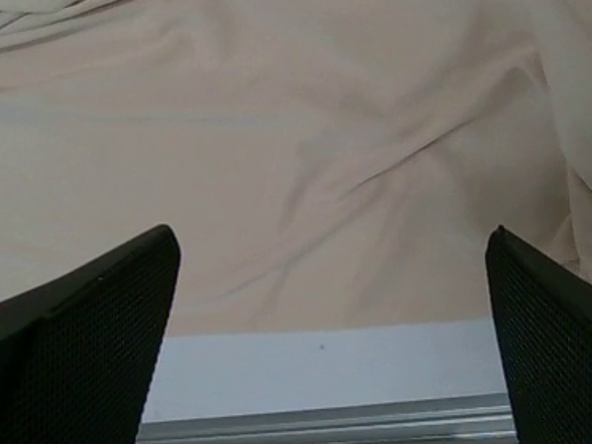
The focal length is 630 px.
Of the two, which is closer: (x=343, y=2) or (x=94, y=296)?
(x=94, y=296)

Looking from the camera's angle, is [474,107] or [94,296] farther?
[474,107]

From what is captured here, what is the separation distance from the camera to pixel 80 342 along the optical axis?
0.101 metres

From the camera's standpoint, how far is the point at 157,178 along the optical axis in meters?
0.346

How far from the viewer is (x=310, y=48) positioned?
0.923 ft

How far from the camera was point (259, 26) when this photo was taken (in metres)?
0.286

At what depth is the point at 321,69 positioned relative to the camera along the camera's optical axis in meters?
0.284

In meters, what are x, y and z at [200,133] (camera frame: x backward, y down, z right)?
(-0.323, -0.046, -0.048)

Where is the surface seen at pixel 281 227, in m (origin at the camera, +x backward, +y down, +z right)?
(-0.330, 0.003, -0.007)

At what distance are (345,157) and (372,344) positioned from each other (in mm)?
107

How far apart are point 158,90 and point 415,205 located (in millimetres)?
142

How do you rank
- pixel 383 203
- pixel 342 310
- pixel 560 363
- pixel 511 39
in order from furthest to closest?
pixel 342 310
pixel 383 203
pixel 511 39
pixel 560 363

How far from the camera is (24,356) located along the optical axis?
85 mm

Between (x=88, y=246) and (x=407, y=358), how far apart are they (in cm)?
19.8

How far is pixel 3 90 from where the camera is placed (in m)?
0.358

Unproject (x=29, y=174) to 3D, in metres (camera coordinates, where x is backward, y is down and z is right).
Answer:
(-0.379, -0.028, -0.155)

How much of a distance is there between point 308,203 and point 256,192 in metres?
0.029

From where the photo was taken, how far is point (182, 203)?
13.66 inches

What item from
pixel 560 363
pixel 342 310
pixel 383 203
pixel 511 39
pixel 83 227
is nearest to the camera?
pixel 560 363

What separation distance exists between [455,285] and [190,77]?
0.547ft

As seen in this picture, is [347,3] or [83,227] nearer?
[347,3]

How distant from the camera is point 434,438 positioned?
0.356 metres

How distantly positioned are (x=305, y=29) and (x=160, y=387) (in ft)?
0.825
